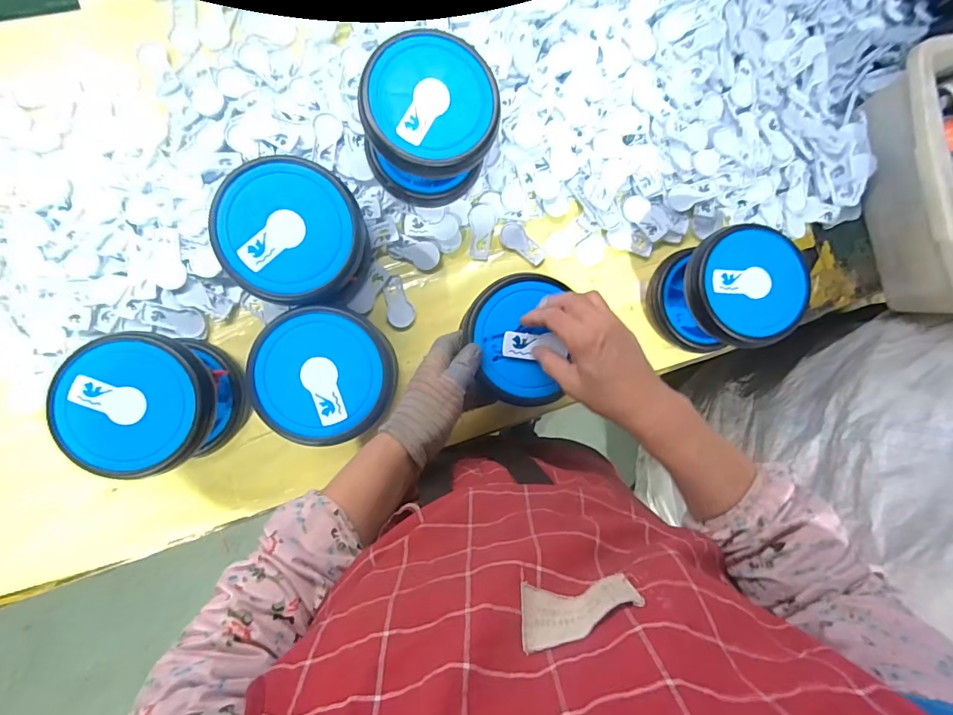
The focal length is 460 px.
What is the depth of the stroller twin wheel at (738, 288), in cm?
54.2
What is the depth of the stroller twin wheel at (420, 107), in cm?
48.7
